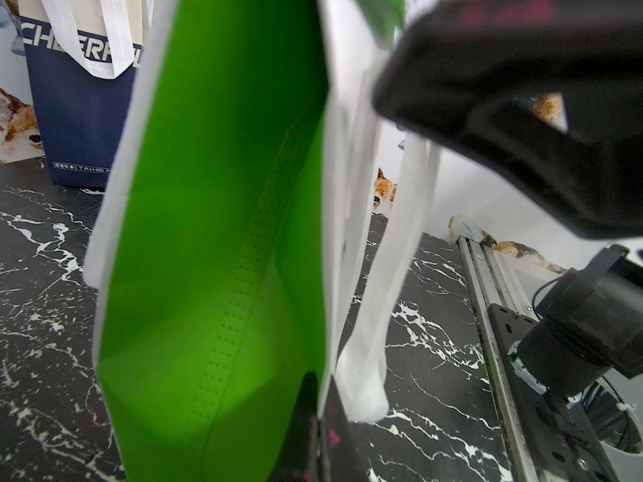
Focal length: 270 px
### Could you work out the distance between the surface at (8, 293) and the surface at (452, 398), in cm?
~42.5 centimeters

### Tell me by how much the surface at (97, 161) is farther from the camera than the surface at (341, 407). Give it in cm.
~27.5 centimeters

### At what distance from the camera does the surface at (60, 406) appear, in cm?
~18.7 centimeters

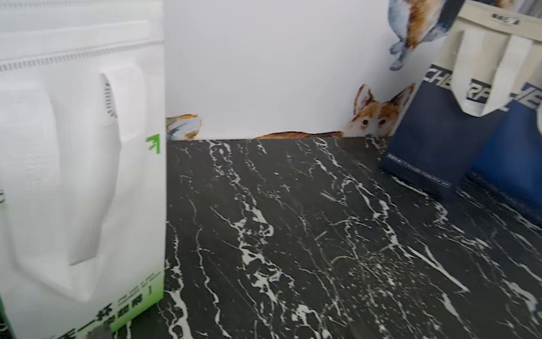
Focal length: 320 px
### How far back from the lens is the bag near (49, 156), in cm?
~15.1 centimeters

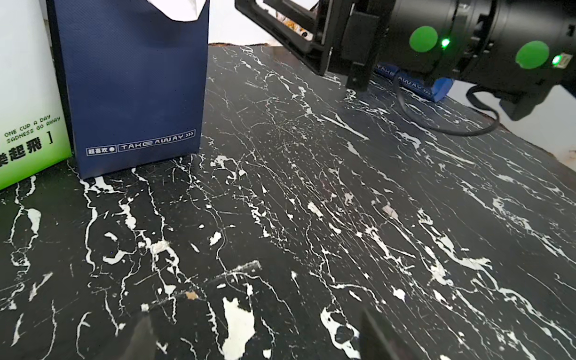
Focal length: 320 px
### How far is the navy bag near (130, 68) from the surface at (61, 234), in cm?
~13.5 centimeters

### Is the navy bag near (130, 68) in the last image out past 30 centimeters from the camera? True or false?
false

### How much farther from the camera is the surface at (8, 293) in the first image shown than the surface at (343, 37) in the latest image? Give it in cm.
5.5 centimeters

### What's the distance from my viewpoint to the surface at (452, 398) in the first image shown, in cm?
~27.4 centimeters

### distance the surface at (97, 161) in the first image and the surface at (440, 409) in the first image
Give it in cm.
~48.7 centimeters

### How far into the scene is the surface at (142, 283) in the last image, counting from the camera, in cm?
~23.2 centimeters

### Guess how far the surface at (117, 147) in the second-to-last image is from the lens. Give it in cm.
~18.2 centimeters

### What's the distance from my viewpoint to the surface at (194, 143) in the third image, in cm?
~32.5 centimeters

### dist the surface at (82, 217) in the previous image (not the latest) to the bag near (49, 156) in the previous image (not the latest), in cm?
~4.0 centimeters

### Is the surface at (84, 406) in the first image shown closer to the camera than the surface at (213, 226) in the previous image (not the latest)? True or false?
true

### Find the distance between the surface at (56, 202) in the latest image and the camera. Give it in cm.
~25.6 centimeters

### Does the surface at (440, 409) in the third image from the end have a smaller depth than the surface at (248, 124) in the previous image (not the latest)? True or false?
true

